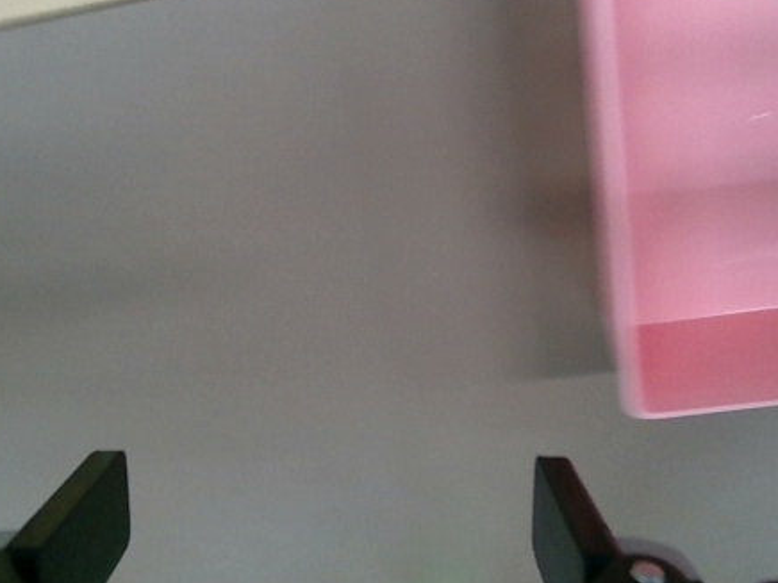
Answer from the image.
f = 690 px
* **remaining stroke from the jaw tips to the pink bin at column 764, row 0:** 29.5 centimetres
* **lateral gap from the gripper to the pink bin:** Right: 25.9 centimetres
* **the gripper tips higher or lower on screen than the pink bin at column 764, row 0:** Lower
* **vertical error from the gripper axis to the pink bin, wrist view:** Up: 16.6 centimetres
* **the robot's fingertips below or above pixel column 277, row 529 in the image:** Above
